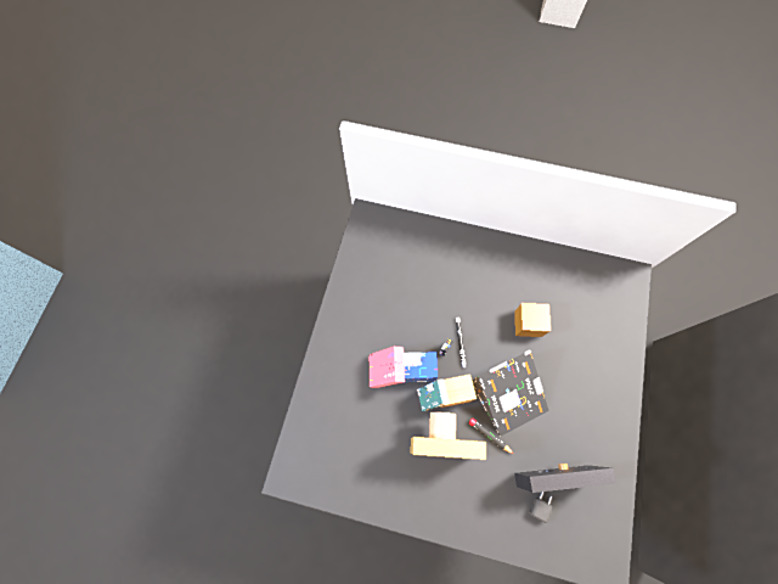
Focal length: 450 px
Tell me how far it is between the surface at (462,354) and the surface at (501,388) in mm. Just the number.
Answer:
122
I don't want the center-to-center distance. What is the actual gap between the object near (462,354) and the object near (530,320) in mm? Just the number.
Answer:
127
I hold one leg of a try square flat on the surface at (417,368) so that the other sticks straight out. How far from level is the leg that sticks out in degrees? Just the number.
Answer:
90
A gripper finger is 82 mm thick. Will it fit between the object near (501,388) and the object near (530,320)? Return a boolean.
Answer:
false
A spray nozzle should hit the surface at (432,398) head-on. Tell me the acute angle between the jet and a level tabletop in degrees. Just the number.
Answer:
19
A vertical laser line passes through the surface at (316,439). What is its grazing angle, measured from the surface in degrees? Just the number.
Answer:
90
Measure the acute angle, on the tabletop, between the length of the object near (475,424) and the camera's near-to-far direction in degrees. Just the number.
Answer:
51
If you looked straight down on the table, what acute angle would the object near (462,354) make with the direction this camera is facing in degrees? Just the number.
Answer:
4
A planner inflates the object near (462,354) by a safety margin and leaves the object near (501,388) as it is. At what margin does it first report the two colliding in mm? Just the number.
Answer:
31
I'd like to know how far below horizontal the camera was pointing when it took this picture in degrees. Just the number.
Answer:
71
